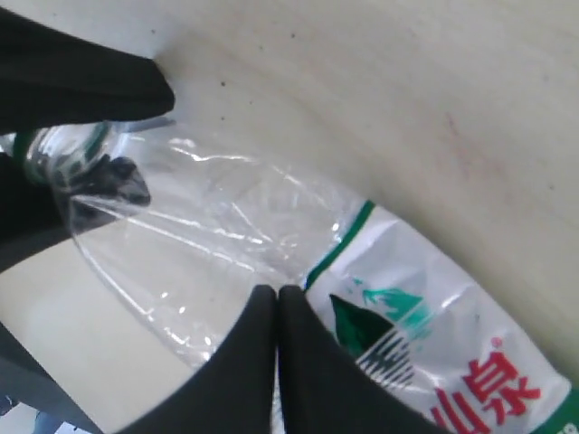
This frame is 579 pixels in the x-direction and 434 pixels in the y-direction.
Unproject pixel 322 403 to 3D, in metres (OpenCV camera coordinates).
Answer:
(0.005, 0.031, 0.066)

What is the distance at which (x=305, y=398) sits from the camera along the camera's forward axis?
0.228 ft

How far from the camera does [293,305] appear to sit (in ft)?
0.338

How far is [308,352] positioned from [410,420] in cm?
2.5

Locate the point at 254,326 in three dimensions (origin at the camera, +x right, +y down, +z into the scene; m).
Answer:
(-0.007, 0.027, 0.092)

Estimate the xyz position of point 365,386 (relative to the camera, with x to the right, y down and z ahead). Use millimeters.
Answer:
(13, 31, 72)

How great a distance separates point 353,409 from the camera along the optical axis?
0.065 metres

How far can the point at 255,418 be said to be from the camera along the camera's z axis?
2.42 inches

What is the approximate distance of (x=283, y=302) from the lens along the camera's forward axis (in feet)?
0.344

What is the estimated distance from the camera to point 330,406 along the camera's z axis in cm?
6.6

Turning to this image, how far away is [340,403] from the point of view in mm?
67

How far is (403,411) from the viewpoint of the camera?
2.55 inches

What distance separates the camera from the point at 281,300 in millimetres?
106
